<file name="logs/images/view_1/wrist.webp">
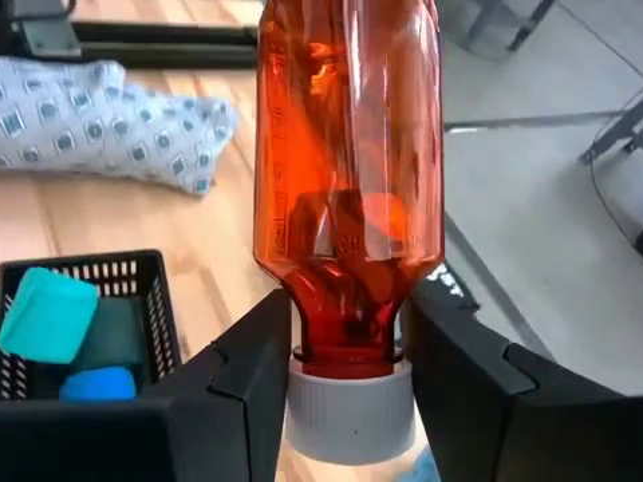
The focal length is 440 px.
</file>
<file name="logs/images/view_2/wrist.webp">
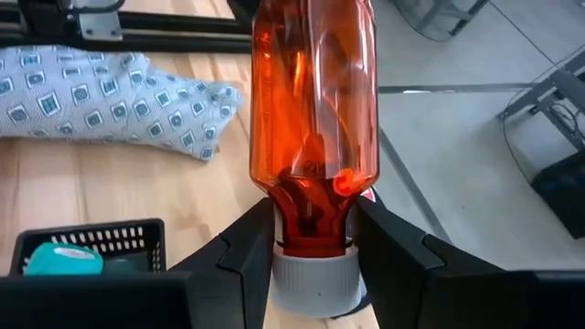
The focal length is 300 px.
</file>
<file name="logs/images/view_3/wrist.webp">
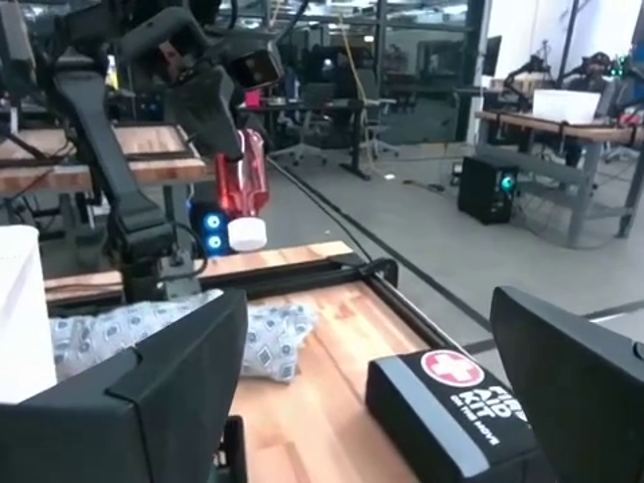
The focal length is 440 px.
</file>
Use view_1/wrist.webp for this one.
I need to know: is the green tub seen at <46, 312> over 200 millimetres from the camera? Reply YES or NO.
YES
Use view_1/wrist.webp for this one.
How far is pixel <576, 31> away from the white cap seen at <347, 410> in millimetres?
5374 millimetres
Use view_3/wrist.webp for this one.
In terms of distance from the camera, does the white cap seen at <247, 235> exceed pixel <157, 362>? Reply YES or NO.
YES
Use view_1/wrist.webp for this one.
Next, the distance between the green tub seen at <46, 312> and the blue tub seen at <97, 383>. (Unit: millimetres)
57 millimetres
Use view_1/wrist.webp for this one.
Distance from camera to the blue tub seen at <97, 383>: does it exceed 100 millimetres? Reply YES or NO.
YES
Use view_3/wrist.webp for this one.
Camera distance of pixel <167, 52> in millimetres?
346 millimetres
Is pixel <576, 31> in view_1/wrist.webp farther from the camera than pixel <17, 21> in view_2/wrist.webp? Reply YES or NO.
YES
